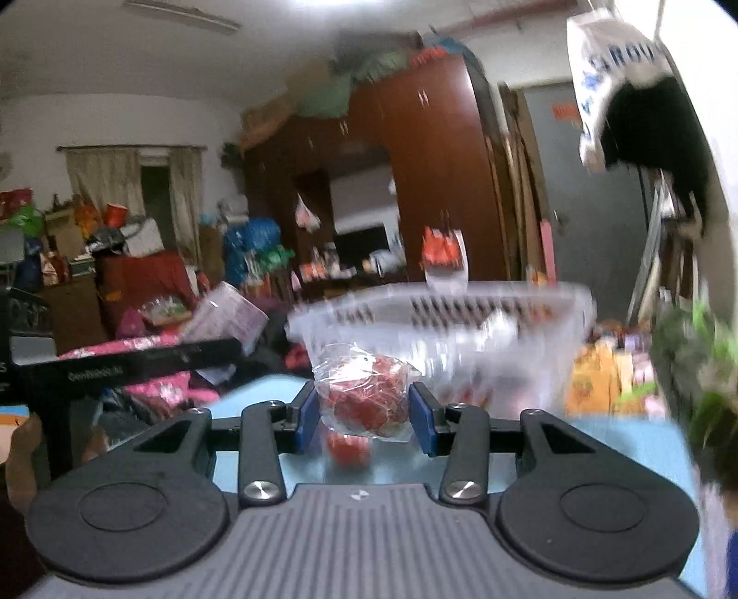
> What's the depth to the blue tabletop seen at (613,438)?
24 cm.
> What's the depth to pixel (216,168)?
361 cm.
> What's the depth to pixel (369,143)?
255 cm.
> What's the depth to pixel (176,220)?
331 cm.
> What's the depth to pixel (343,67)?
256 cm.
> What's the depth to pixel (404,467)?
28 cm.
